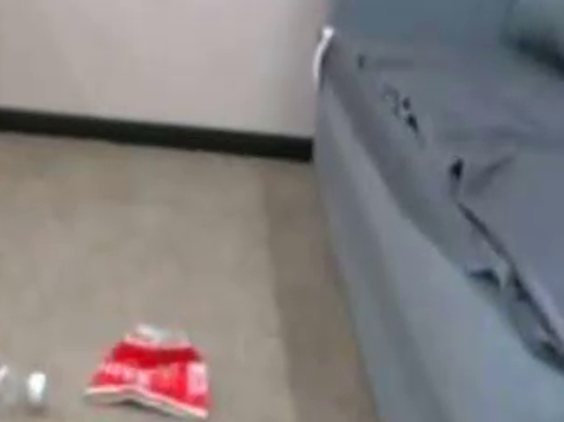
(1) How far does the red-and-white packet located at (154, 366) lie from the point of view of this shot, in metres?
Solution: That's 1.169 metres.
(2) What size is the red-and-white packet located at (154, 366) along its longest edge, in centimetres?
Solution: It measures roughly 14.8 centimetres.
